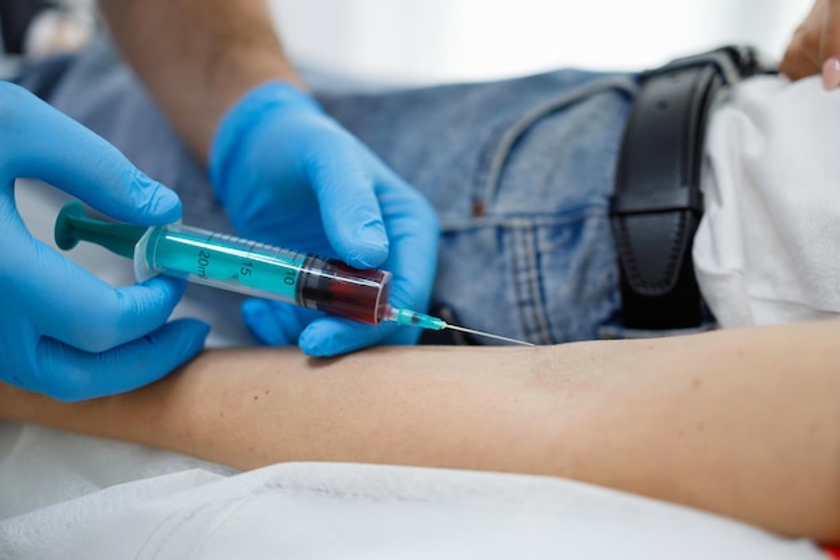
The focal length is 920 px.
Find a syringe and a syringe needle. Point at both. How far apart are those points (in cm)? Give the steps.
Syringe: at (248, 270), depth: about 34.7 cm
Syringe needle: at (438, 324), depth: about 33.7 cm
Difference in the image plane: about 7.4 cm
Depth difference = 34.7 - 33.7 = 1.0 cm
Straight-line distance = sqrt(difference in the image plane^2 + depth difference^2) = sqrt(7.4^2 + 1.0^2) = 7.5 cm
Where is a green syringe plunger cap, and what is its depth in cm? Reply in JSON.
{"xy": [94, 231], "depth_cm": 35.1}
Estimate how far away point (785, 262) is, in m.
0.336
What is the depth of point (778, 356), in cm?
27.5
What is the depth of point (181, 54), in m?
0.486
